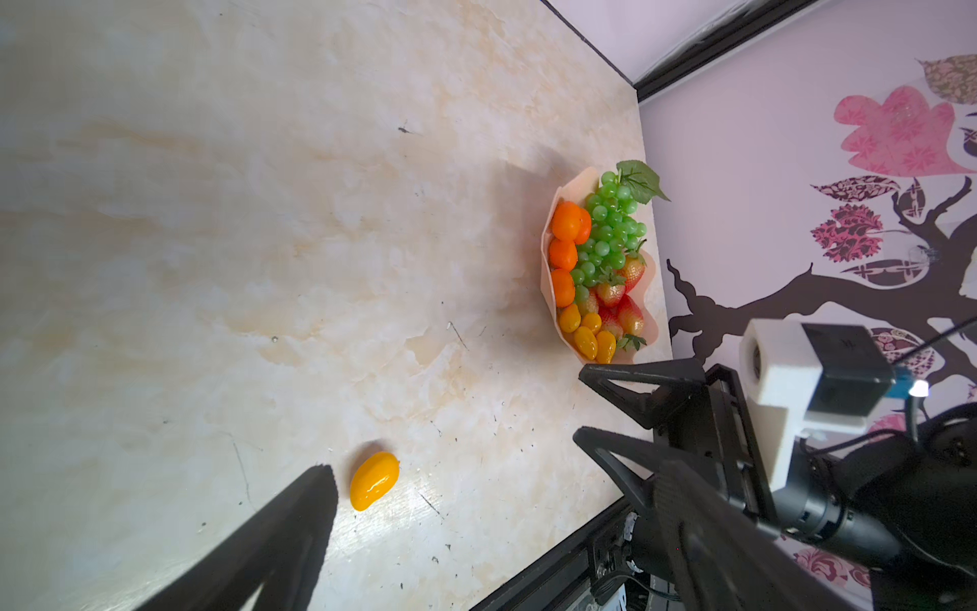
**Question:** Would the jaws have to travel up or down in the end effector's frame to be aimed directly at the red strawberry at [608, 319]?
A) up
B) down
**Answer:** B)

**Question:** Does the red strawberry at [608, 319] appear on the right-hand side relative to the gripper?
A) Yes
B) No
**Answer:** A)

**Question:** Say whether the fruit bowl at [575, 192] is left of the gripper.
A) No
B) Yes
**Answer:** A)

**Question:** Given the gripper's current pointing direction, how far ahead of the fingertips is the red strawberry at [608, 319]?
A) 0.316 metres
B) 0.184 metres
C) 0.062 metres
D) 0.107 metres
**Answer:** A)

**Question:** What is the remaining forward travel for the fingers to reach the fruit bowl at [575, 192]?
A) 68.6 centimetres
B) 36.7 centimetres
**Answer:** B)

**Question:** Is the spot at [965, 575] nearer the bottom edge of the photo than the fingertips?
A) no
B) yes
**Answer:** B)

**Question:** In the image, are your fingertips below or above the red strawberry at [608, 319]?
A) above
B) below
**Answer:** B)

